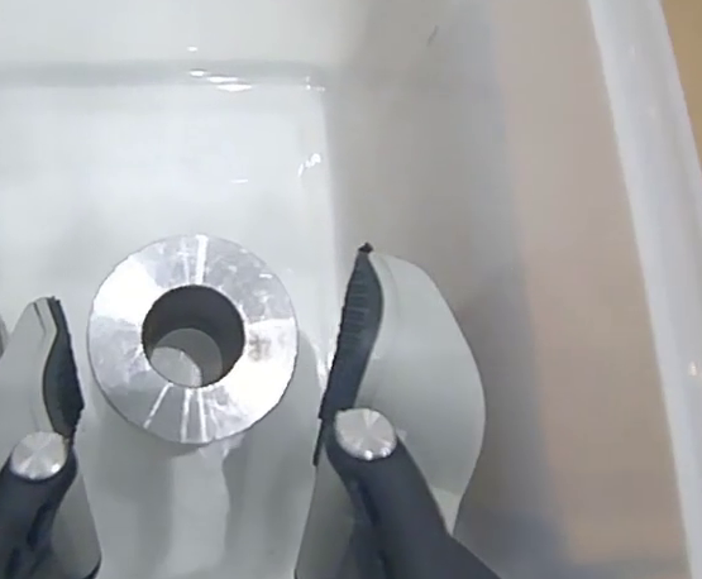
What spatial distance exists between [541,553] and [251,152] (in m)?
0.121

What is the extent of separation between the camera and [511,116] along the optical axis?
10.4 centimetres

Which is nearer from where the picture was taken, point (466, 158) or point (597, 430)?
point (597, 430)

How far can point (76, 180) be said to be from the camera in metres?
0.155

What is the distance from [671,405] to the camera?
76 millimetres

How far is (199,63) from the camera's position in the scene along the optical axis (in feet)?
0.540

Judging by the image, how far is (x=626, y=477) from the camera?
0.082m

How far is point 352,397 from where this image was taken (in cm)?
10.1

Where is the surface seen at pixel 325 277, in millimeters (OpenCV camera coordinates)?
(-8, -3, 168)

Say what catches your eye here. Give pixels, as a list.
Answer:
- clear plastic bin (654, 163)
- short metal sleeve (196, 368)

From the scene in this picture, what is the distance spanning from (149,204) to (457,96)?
85 mm

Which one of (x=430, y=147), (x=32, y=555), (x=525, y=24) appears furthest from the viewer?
(x=430, y=147)

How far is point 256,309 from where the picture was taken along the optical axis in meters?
0.109

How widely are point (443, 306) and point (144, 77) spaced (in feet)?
0.362

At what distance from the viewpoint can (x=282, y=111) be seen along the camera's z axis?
0.173 metres

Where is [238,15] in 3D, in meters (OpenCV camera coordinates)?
(-0.029, -0.070, 0.151)

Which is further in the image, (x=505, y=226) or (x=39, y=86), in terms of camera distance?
(x=39, y=86)
